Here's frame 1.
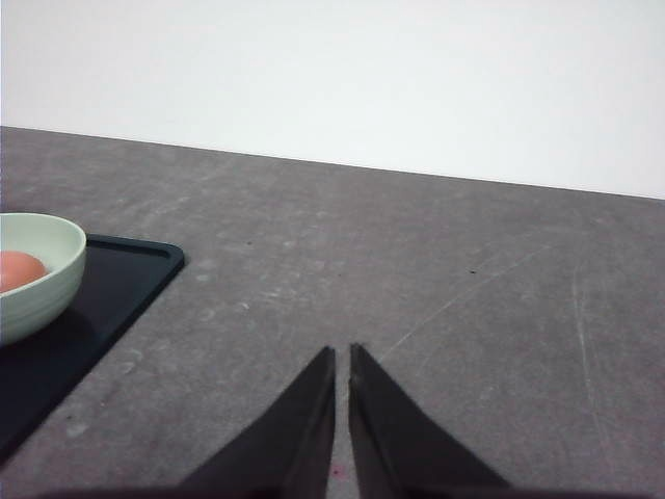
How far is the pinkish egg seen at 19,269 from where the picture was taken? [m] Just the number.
0.333
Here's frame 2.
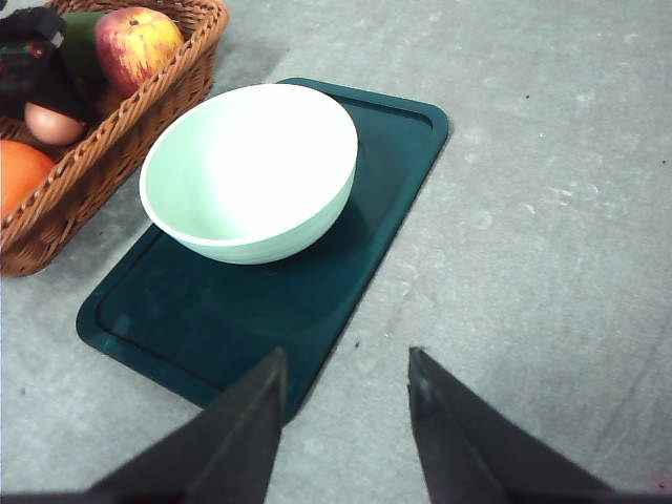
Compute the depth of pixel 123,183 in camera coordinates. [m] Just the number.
0.381
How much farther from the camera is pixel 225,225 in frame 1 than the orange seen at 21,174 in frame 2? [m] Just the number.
0.196
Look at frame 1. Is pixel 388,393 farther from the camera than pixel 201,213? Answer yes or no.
no
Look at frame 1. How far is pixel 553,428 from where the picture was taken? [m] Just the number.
0.294
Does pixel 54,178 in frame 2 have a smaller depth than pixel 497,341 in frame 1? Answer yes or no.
yes
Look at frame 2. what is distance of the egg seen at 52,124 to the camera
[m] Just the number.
0.377
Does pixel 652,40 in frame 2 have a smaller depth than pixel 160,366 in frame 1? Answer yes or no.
no
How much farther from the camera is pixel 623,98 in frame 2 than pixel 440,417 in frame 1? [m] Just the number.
0.061
